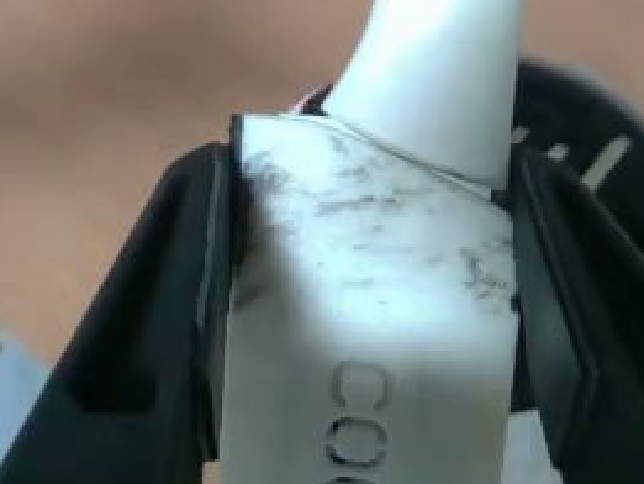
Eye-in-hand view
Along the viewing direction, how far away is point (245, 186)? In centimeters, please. 12.7cm
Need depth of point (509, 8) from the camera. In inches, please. 4.8in
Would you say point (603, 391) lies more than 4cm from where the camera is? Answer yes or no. yes
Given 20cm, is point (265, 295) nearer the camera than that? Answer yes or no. yes
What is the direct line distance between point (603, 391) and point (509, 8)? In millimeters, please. 61mm
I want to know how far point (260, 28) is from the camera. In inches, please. 26.1in
